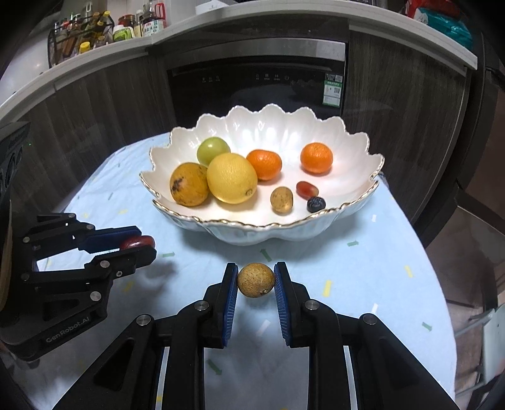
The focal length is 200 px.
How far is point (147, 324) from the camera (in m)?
0.063
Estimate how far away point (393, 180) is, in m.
0.448
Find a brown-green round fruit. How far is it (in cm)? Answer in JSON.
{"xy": [188, 180], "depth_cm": 19.1}
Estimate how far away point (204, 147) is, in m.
0.249
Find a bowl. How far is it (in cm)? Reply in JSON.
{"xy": [276, 138], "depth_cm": 31.0}
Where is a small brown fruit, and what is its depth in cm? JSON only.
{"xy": [255, 279], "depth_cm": 10.8}
